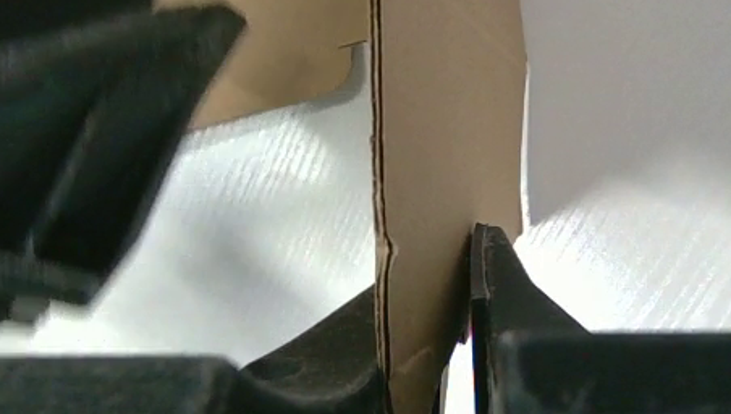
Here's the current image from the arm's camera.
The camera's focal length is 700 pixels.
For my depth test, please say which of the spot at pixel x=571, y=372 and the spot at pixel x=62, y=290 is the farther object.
The spot at pixel x=62, y=290.
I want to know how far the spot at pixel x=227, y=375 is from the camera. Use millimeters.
Approximately 37mm.
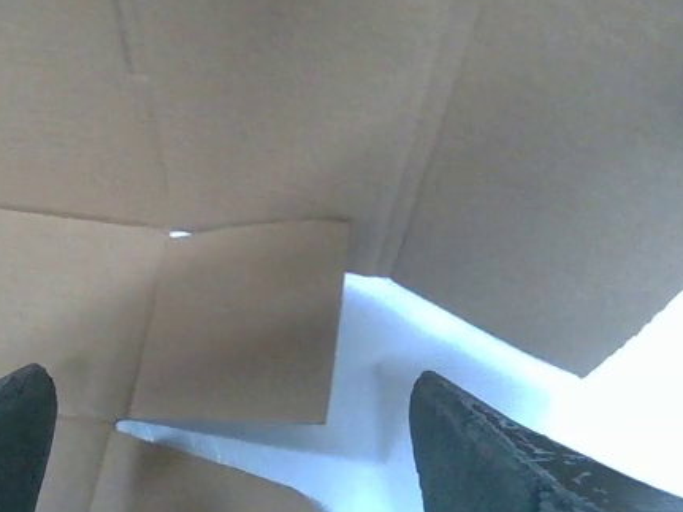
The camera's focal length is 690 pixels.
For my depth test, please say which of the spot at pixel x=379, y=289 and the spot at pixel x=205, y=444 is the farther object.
The spot at pixel x=379, y=289.
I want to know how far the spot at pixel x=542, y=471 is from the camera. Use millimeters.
Approximately 92mm.
